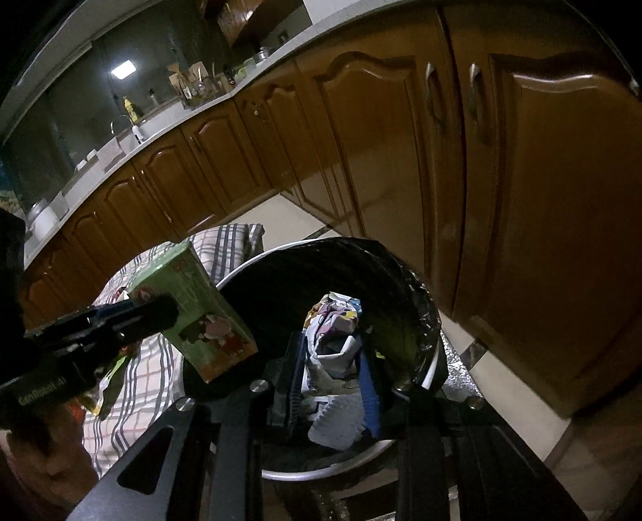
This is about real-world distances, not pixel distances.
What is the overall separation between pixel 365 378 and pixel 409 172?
465 mm

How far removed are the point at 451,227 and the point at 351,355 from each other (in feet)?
1.415

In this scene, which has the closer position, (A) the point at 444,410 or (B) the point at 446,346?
(A) the point at 444,410

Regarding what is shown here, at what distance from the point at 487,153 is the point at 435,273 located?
0.364m

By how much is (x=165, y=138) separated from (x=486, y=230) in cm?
156.3

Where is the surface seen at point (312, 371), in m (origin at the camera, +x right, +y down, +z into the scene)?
(-0.006, 0.046, 0.114)

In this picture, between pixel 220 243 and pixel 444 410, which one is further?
pixel 220 243

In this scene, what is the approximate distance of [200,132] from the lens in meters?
1.134

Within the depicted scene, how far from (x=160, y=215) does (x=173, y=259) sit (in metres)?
1.523

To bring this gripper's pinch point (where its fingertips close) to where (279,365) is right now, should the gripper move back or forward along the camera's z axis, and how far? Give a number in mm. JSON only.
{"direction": "back", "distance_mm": 32}

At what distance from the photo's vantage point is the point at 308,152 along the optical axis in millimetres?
801

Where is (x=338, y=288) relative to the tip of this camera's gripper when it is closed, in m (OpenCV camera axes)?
(0.012, -0.024, 0.110)

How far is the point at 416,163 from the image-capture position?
415 mm

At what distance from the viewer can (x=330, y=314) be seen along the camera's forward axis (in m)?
0.124

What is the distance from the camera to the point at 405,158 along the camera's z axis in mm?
433

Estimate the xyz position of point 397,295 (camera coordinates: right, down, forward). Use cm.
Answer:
(5.7, 1.6, 19.2)

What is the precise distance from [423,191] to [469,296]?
26.7 cm

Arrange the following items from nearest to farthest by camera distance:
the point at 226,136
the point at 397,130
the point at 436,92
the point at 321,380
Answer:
1. the point at 321,380
2. the point at 436,92
3. the point at 397,130
4. the point at 226,136

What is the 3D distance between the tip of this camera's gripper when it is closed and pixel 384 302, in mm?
97

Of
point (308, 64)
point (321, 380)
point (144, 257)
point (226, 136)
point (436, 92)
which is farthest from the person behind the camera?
point (226, 136)

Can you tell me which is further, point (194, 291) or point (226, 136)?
point (226, 136)

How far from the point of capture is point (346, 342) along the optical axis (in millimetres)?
110

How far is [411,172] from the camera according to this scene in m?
0.446

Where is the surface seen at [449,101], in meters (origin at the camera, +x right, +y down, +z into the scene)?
(0.181, -0.256, 0.262)

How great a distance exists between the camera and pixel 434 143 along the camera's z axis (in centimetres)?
34.5

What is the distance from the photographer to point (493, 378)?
50.5cm

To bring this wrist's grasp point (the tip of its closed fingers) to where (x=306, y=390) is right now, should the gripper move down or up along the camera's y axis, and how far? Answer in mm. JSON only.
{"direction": "down", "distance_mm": 24}
